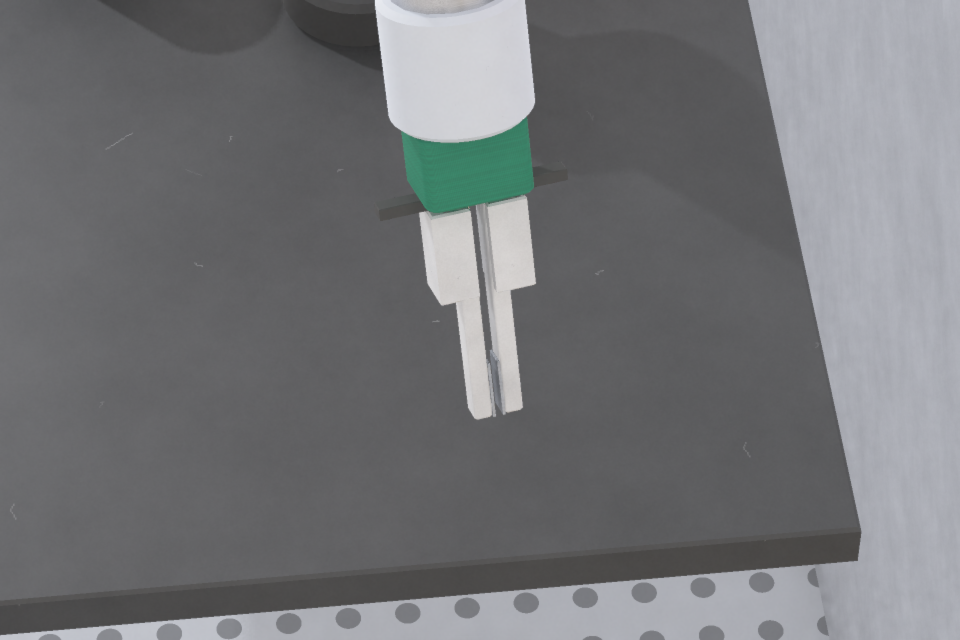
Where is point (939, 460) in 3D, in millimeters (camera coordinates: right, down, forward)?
(310, 95, 2605)

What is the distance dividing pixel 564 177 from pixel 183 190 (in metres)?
0.46

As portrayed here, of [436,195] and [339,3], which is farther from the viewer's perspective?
[339,3]

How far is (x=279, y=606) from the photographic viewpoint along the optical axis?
203.6 cm

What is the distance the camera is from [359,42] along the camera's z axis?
2257 millimetres

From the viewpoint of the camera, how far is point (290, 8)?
7.440ft

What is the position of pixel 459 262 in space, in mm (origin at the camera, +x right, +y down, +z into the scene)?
(-9, -26, 1774)

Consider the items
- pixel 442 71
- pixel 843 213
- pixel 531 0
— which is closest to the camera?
pixel 442 71

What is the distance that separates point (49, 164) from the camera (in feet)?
7.24

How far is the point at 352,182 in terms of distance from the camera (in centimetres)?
219.7

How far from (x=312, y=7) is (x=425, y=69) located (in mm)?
547

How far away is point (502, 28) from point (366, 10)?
0.54 metres

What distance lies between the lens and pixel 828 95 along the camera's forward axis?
293.6cm

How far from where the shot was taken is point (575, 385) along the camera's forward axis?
2.10 meters

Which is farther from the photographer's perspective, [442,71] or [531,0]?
[531,0]

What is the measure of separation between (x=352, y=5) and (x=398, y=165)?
103 millimetres

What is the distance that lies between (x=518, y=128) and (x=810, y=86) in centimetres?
130.3

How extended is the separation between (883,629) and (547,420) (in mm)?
860

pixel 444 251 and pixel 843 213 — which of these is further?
pixel 843 213

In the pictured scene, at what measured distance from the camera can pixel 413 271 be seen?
2154 mm

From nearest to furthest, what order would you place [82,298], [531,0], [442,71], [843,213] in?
[442,71] < [82,298] < [531,0] < [843,213]

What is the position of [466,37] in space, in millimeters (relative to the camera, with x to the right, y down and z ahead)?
(-6, -124, 1700)

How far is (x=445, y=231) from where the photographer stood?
1765mm
